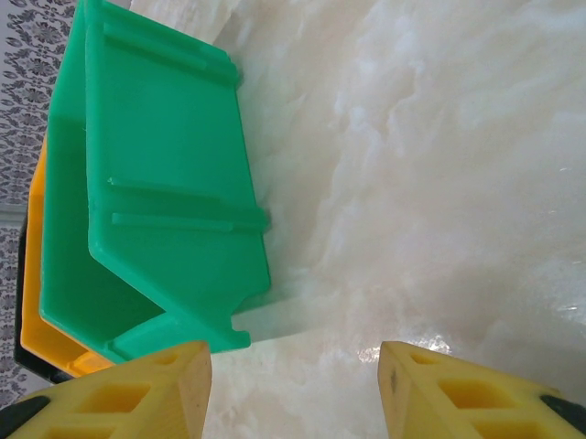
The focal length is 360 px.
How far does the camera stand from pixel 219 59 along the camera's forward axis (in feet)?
0.64

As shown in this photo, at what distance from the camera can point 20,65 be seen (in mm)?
447

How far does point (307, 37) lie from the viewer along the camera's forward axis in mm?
165

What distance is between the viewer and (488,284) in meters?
0.10

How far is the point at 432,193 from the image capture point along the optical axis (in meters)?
0.11

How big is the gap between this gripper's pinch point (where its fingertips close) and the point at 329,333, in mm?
53

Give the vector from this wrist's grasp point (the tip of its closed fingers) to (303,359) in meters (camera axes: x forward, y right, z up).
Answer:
(0.060, 0.004, -0.023)

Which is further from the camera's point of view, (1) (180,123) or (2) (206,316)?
(1) (180,123)

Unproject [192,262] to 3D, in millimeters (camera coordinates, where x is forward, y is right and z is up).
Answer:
(143, -40, -16)

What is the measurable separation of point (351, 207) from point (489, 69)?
0.206 feet

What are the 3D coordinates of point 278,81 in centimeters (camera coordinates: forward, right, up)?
(17.9, -0.7, 7.1)

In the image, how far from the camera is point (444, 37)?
4.46 inches

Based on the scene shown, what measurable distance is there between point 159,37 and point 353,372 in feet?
0.57

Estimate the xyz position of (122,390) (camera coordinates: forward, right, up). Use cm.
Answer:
(7.0, -3.4, -3.3)

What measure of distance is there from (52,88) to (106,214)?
0.49m

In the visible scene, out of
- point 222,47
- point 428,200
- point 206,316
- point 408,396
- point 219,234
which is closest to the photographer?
point 408,396

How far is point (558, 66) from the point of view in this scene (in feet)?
0.29

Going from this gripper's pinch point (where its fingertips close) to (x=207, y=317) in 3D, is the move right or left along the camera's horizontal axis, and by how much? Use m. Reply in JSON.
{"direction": "left", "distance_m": 0.033}

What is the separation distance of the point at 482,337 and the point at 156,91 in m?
0.16

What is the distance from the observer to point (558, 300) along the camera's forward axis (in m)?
0.09

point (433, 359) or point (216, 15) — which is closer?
point (433, 359)

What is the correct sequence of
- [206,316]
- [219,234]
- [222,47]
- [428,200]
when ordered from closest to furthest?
1. [428,200]
2. [206,316]
3. [219,234]
4. [222,47]

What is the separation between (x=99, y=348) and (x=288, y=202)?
0.464 feet

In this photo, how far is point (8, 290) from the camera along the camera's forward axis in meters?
0.73

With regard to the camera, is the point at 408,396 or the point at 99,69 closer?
the point at 408,396

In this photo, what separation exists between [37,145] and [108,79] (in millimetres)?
575

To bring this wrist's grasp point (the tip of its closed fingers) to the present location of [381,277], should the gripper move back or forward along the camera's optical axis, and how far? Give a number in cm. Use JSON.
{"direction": "forward", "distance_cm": 3.3}
